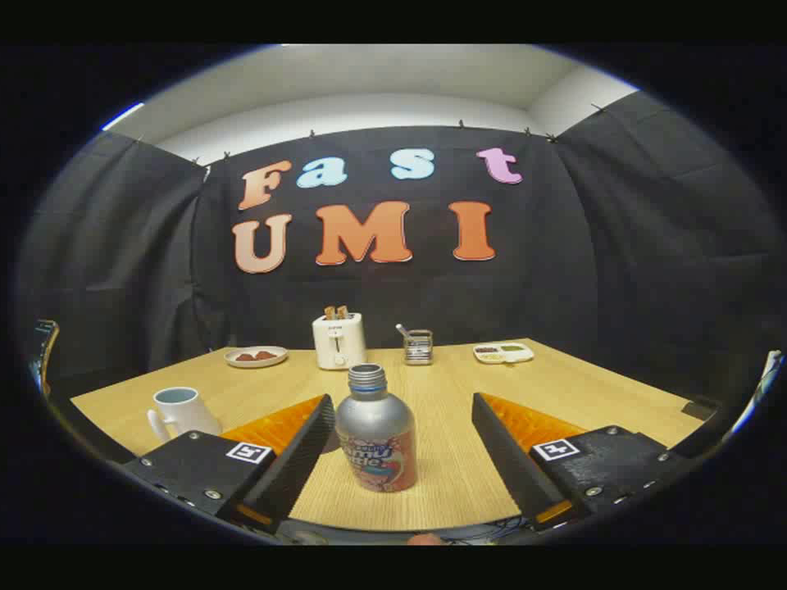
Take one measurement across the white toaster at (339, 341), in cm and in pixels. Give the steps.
Physical span: about 13.2 cm
Endpoints: (315, 344), (364, 338)
Span in the image = sqrt((364 - 315)^2 + (344 - 338)^2) = 49 px
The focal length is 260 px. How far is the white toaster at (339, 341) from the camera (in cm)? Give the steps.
Depth = focal length * physical span / span in the image = 260 * 13.2 / 49 = 70.0 cm
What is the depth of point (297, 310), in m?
0.96
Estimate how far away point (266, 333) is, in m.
0.98
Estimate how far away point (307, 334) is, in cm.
96.8
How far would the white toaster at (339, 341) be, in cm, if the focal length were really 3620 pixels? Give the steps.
Depth = focal length * physical span / span in the image = 3620 * 13.2 / 49 = 975.2 cm
